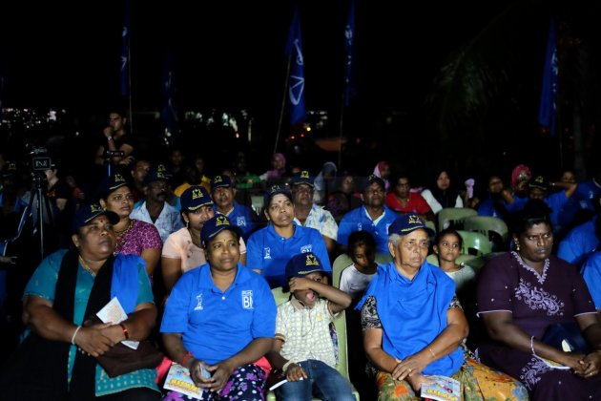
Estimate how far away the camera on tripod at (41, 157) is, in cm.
603.5
